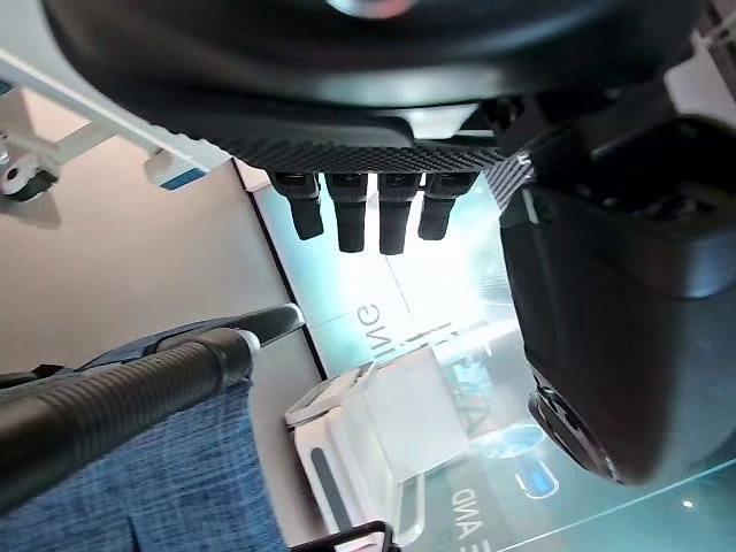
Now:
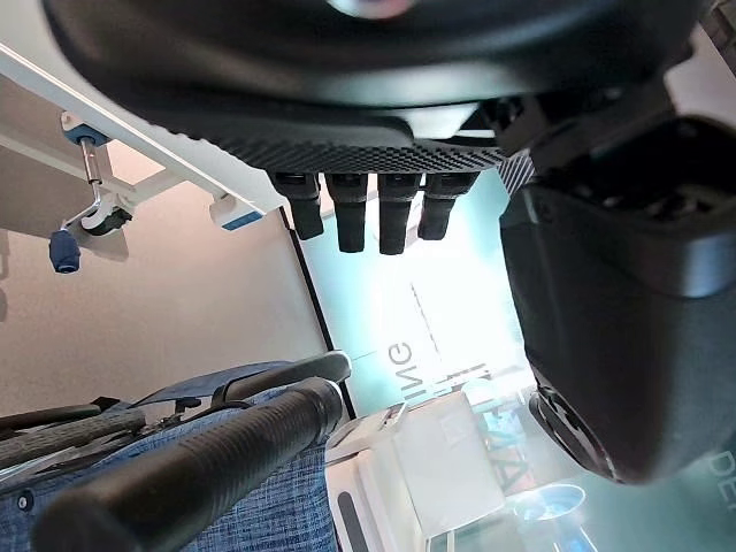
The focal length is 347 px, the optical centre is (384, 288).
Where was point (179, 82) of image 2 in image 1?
on the gripper
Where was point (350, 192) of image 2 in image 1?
on the gripper
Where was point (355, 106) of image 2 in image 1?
on the gripper
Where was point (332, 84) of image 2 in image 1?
on the gripper
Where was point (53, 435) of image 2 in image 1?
out of view
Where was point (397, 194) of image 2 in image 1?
on the gripper
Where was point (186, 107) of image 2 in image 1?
on the gripper
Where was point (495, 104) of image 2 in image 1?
on the gripper
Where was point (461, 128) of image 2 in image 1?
on the gripper
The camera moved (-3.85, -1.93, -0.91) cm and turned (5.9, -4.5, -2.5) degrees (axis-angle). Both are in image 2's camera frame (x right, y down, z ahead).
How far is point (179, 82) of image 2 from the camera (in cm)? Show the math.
Same point in image 1: it moves with the camera, so can't triangulate
Estimated depth: about 5.1 cm
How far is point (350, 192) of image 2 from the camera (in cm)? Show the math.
Same point in image 1: it moves with the camera, so can't triangulate
Estimated depth: about 14.0 cm
